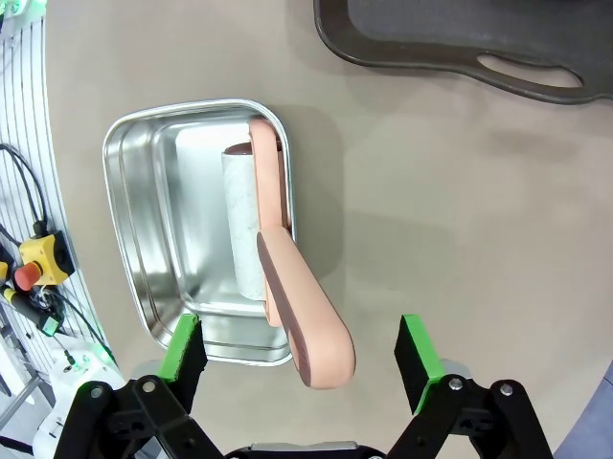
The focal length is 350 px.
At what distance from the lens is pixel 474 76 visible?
17.6 centimetres

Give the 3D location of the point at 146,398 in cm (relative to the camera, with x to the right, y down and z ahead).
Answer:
(-4.5, 4.5, 8.2)

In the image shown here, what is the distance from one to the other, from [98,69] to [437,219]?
0.30 metres

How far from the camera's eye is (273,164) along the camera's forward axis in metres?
0.19

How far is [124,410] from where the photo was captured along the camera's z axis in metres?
0.08

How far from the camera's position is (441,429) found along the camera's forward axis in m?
0.07

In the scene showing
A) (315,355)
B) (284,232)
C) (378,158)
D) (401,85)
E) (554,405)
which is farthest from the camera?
(554,405)

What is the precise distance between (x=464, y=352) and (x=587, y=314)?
13.4 cm

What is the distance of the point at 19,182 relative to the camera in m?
0.46

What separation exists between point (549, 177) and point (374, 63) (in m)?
0.16

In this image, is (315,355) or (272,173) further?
(272,173)

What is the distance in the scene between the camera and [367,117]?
0.22 metres

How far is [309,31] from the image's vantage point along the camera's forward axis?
20.4 cm

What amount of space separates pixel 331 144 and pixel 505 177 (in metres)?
0.13

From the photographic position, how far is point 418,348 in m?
0.11

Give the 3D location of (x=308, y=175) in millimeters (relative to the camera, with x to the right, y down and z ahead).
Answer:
(1, -43, 243)

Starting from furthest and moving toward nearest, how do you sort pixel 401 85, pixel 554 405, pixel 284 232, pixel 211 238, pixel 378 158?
pixel 554 405, pixel 211 238, pixel 378 158, pixel 401 85, pixel 284 232

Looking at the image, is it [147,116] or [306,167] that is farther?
[306,167]

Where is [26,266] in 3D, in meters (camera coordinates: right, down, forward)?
(-0.443, 0.048, 0.418)

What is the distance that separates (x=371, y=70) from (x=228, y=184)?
0.12 m

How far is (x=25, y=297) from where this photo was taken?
1.718 feet

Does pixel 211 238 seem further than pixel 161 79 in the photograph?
Yes

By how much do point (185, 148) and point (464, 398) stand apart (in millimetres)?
239
